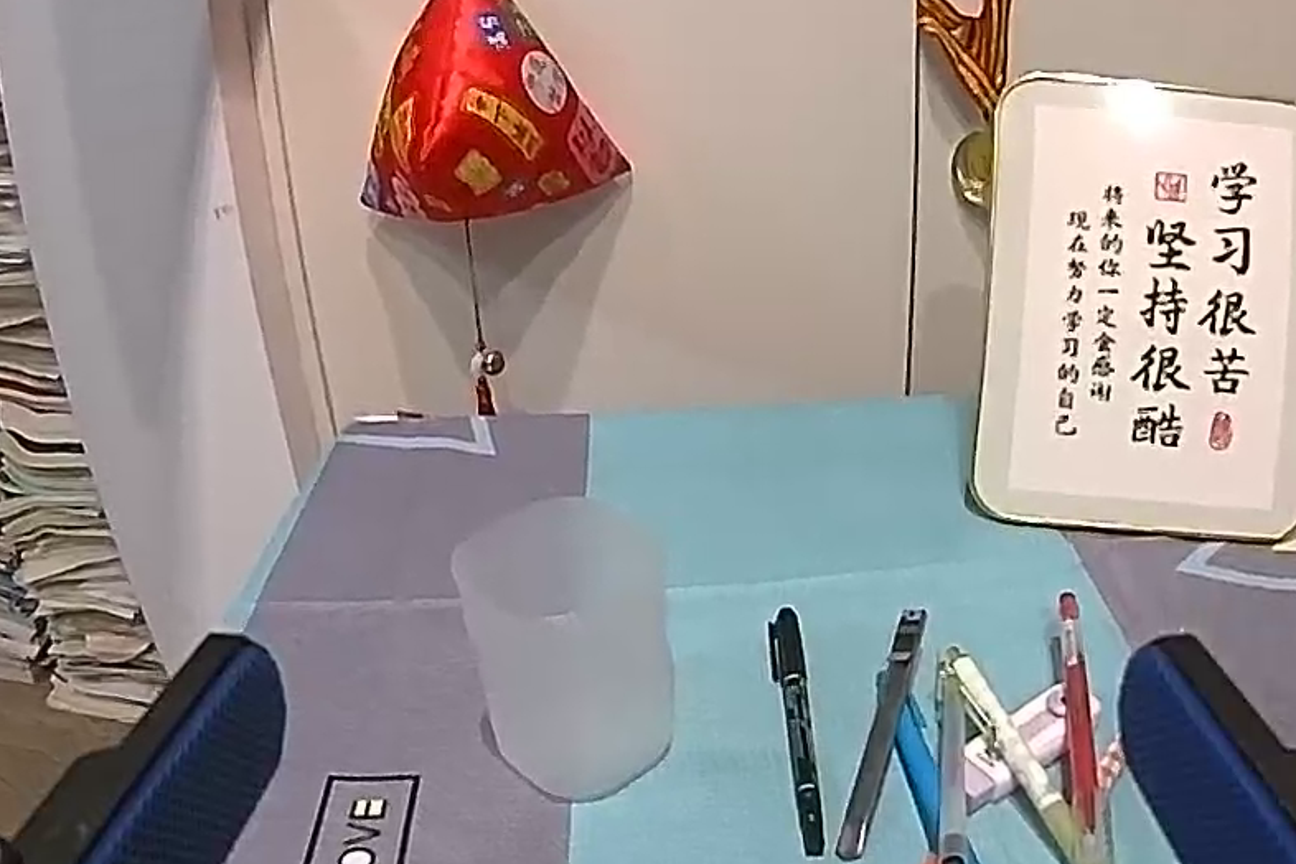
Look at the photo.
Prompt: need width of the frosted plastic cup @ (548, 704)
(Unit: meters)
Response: Approximately 0.069 m

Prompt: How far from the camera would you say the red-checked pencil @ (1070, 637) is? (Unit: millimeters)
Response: Approximately 395 mm

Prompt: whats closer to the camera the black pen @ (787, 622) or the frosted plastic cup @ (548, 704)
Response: The frosted plastic cup

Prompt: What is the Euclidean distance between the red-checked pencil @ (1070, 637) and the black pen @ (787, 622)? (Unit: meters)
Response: Approximately 0.129 m

